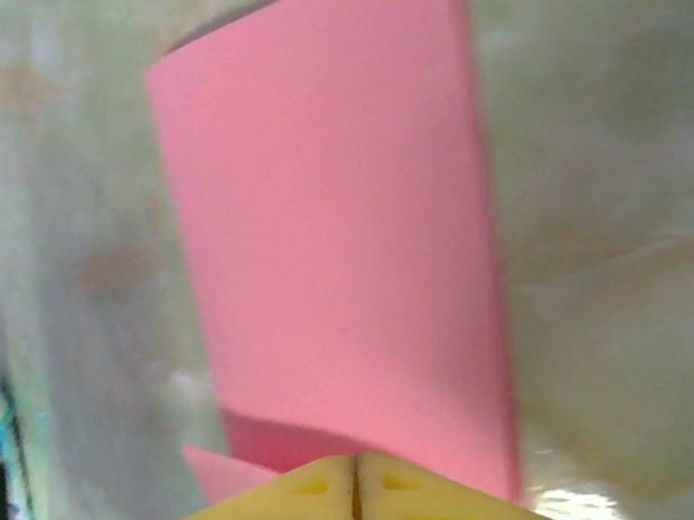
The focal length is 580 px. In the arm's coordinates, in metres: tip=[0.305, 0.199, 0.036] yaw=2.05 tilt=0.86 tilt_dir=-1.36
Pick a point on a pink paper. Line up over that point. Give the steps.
Pink paper: at (325, 158)
Spot straight below the gripper: (449, 426)
Error right in the picture ≈ -0.031 m
Error up in the picture ≈ 0.049 m
Picture right, in the arm's axes = (cos(yaw), sin(yaw)) = (cos(2.05), sin(2.05)) = (-0.461, 0.887)
Picture up, in the arm's axes = (-sin(yaw), cos(yaw)) = (-0.887, -0.461)
Move = error right × picture right + error up × picture up = -0.031 × (-0.461, 0.887) + 0.049 × (-0.887, -0.461) = (-0.029, -0.050) m
Goal = tip + move = (0.305, 0.199) + (-0.029, -0.050) = (0.276, 0.149) m
Length of the move = √((-0.029)² + (-0.050)²) = 0.058 m
Lined up before the move (within 0.02 m)? 0.058 ≥ 0.02, so no
